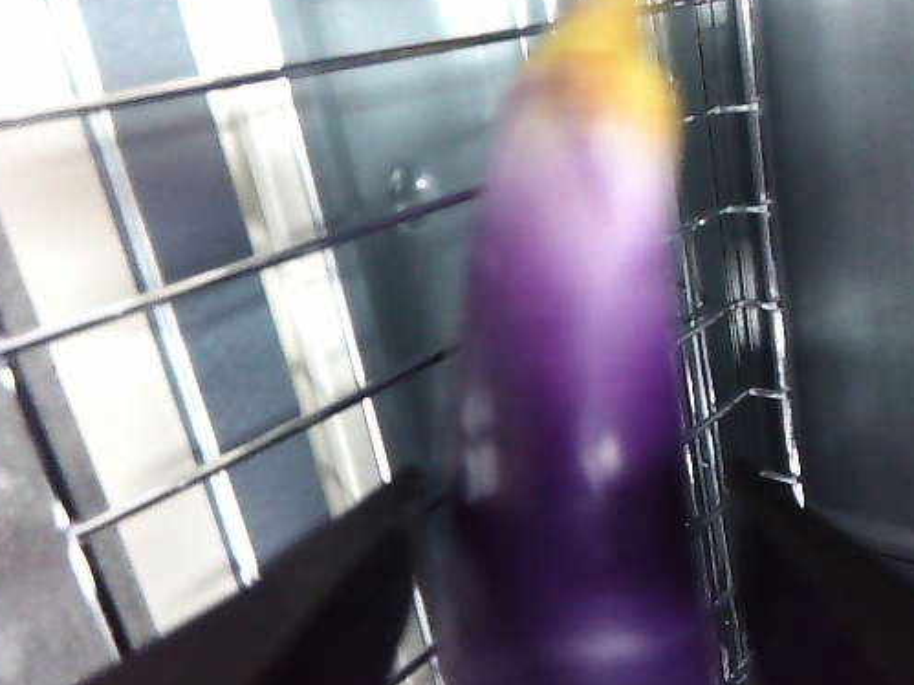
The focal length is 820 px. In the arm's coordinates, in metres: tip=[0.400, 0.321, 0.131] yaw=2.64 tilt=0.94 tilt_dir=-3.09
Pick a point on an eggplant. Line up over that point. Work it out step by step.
Eggplant: at (577, 632)
Spot straight below the gripper: (579, 490)
Gap right in the picture ≈ -0.011 m
Gap up in the picture ≈ -0.016 m
Picture right, in the arm's axes = (cos(yaw), sin(yaw)) = (cos(2.64), sin(2.64)) = (-0.877, 0.481)
Picture up, in the arm's axes = (-sin(yaw), cos(yaw)) = (-0.481, -0.877)
Move = gap right × picture right + gap up × picture up = -0.011 × (-0.877, 0.481) + (-0.016) × (-0.481, -0.877) = (0.017, 0.009) m
New position = tip + move = (0.400, 0.321) + (0.017, 0.009) = (0.417, 0.330) m
Length of the move = √(0.017² + 0.009²) = 0.019 m
Lined up before moving (within 0.02 m)? 0.019 < 0.02, so yes
